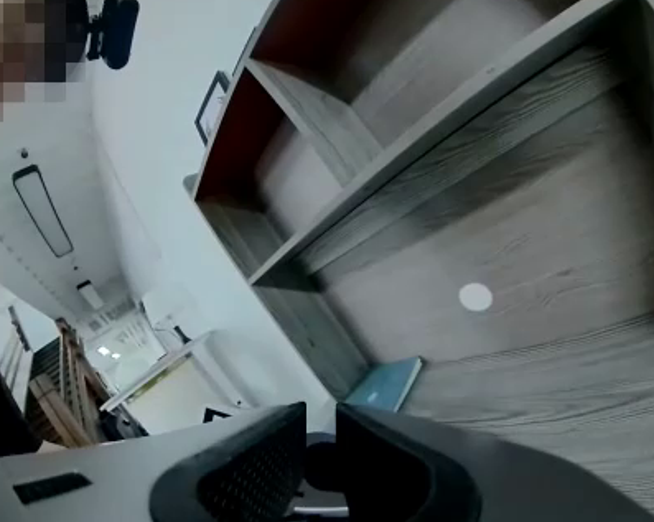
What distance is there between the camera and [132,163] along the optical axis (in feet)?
3.33

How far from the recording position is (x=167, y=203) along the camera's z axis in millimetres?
912

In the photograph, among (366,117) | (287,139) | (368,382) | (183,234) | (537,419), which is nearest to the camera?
(537,419)

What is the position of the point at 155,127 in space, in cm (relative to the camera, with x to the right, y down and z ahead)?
(-59.2, -48.3, 72.5)

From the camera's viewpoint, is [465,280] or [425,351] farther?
[425,351]

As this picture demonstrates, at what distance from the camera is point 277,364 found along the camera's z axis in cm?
92.0

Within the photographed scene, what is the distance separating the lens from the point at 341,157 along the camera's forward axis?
0.27 m

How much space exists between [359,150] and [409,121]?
85 mm

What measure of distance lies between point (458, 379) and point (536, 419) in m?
0.16

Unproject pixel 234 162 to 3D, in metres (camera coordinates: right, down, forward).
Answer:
(-0.176, -0.194, 0.454)

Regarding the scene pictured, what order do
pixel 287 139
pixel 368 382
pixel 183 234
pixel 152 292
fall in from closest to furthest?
1. pixel 287 139
2. pixel 368 382
3. pixel 183 234
4. pixel 152 292

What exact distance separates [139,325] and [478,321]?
591.1cm

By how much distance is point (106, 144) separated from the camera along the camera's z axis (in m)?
1.24

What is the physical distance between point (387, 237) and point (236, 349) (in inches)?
41.55

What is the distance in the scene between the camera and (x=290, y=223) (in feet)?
1.73

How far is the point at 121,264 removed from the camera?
117.18 inches

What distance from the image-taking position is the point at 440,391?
0.36m

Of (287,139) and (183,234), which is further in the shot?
(183,234)

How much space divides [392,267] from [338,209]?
17.4cm

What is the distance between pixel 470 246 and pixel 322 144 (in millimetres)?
240

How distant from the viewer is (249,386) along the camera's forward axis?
136.4cm

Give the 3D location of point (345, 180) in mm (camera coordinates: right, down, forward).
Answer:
(19, -86, 260)

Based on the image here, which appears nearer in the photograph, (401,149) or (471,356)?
(401,149)
